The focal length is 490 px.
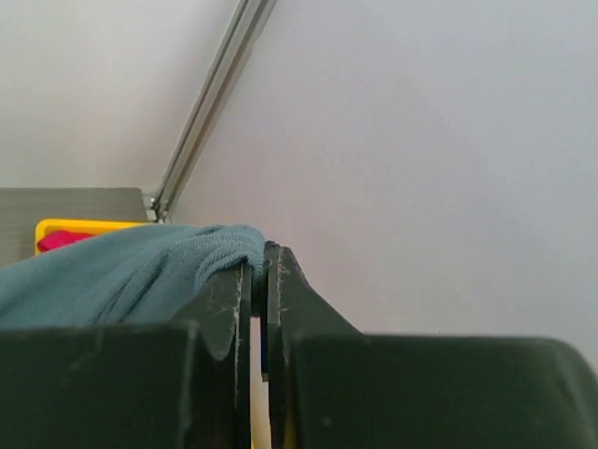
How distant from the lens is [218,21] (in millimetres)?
623

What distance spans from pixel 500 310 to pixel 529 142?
0.124 m

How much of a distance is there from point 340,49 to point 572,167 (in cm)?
26.0

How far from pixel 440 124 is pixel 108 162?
55.2 cm

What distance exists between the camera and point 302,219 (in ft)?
1.827

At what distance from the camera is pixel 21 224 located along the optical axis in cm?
69.9

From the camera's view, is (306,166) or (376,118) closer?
(376,118)

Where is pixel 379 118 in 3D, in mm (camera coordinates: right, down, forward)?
(75, -99, 454)

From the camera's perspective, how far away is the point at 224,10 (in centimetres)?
61.3

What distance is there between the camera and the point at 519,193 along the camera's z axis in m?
0.355

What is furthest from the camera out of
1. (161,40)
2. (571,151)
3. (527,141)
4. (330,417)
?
(161,40)

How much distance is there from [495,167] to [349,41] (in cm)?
20.4

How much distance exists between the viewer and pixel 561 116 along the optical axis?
0.329 m

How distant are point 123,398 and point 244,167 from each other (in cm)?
63.8

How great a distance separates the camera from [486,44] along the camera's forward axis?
0.366 meters

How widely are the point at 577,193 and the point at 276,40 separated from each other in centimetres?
39.3

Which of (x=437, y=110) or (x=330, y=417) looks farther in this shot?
(x=437, y=110)

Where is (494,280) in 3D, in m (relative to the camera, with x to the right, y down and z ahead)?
(0.145, 0.041, 0.374)

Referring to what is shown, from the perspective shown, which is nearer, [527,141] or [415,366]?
[415,366]

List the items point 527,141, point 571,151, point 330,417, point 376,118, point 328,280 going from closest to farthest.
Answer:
point 330,417, point 571,151, point 527,141, point 376,118, point 328,280

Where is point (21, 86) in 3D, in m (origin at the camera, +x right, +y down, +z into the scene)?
(-0.353, -0.175, 0.588)

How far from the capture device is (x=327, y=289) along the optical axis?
0.526 m

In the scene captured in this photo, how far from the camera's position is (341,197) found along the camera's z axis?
0.502m
